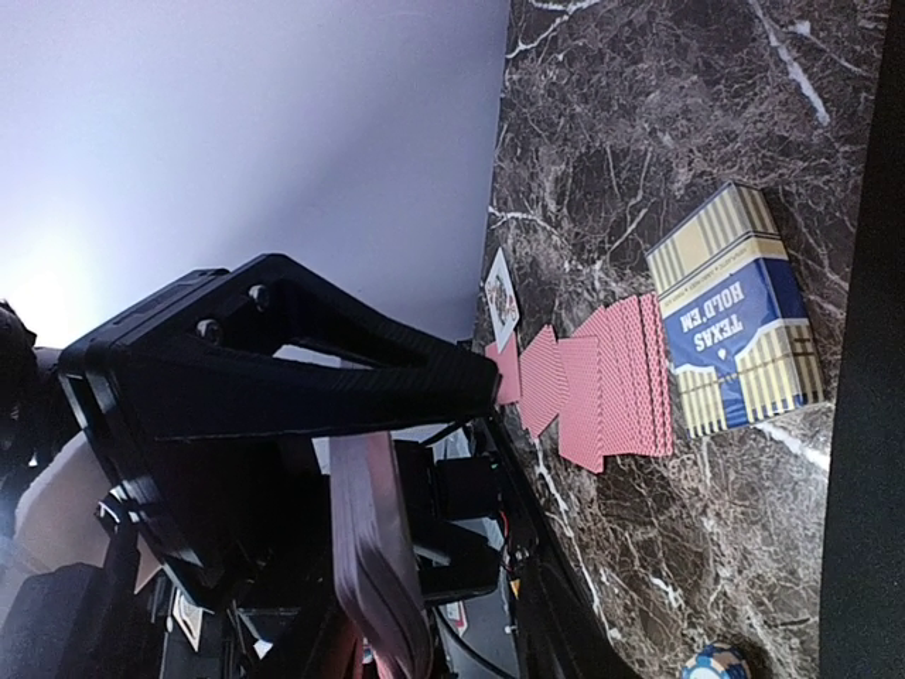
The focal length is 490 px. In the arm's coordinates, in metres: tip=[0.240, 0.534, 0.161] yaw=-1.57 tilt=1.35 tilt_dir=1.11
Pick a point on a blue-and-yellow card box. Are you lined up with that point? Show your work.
Blue-and-yellow card box: pixel (745, 367)
Spot straight below the gripper: (441, 586)
Gap right in the image ≈ -0.035 m (measured parallel to the ground, though from here the point appears right of the landing spot)
Gap up in the image ≈ 0.041 m
Image right, in the arm's axes = (cos(yaw), sin(yaw)) = (cos(-1.57), sin(-1.57)) = (0.001, -1.000)
Image up, in the arm's axes = (-sin(yaw), cos(yaw)) = (1.000, 0.001)
Move = gap right × image right + gap up × image up = -0.035 × (0.001, -1.000) + 0.041 × (1.000, 0.001) = (0.041, 0.035) m
Goal = tip + move = (0.240, 0.534) + (0.041, 0.035) = (0.281, 0.569) m
Length of the move = √(0.041² + 0.035²) = 0.054 m
Lined up (within 0.02 m)? 0.054 ≥ 0.02, so no
